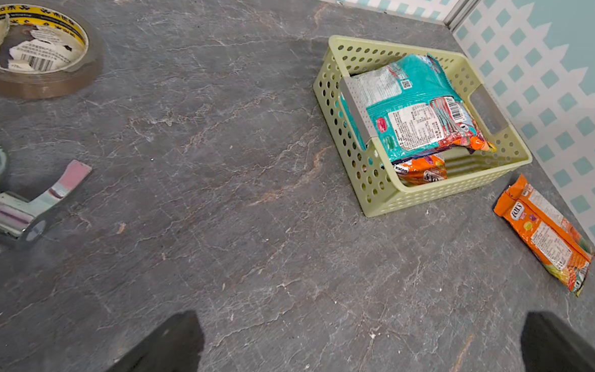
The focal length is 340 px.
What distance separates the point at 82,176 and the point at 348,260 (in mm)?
246

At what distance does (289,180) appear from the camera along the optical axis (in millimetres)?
389

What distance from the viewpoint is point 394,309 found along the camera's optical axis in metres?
0.364

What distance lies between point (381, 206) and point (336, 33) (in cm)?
32.3

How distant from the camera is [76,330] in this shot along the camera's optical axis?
0.273m

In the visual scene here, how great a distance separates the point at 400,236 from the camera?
0.410 meters

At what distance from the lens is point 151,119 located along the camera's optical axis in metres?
0.363

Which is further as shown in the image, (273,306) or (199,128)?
(199,128)

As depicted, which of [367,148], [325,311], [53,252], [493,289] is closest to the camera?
[53,252]

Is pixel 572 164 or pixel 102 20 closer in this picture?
pixel 102 20

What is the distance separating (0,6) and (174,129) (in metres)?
0.171

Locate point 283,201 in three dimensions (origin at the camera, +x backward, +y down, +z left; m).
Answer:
(-0.373, 0.014, 0.012)

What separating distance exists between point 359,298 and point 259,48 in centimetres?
32.7

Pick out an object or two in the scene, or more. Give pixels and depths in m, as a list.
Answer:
- teal bag [417, 106]: 0.395 m
- tape roll [33, 86]: 0.323 m
- pale yellow-green basket [390, 195]: 0.351 m

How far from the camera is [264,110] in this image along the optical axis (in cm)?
42.0

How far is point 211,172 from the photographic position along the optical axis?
360 mm

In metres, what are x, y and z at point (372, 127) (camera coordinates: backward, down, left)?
(-0.354, -0.059, -0.082)

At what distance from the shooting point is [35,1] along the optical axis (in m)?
0.352
